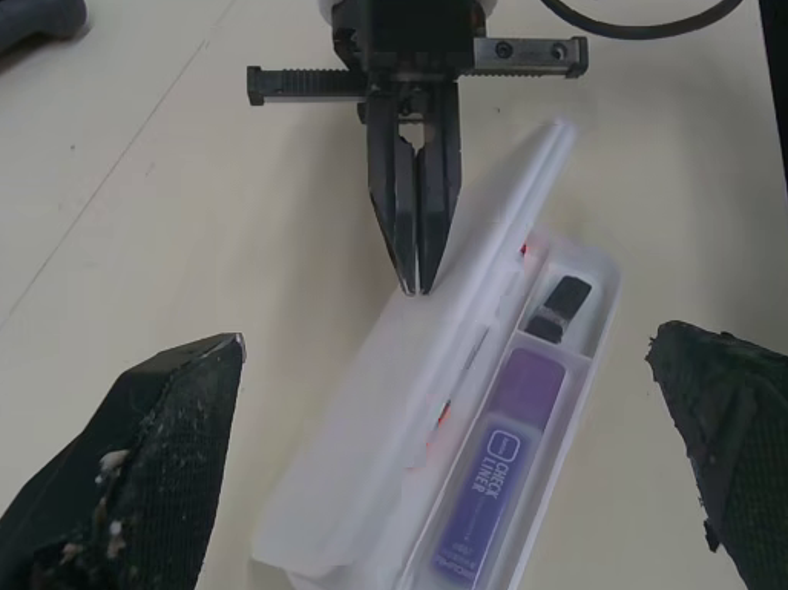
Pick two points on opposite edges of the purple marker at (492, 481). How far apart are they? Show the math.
Actual size ≈ 2.2 cm
Endpoints: (466, 471), (519, 492)
Apparent size = √((519 - 466)² + (492 - 471)²) = 57 px
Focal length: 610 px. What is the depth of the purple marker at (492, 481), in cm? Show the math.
Depth = focal length × actual size / apparent size = 610 × 2.2 / 57 = 23.5 cm
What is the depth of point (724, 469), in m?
0.08
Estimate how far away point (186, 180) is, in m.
0.34
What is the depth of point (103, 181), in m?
0.34
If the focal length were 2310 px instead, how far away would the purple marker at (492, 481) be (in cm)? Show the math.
Depth = focal length × actual size / apparent size = 2310 × 2.2 / 57 = 89.2 cm
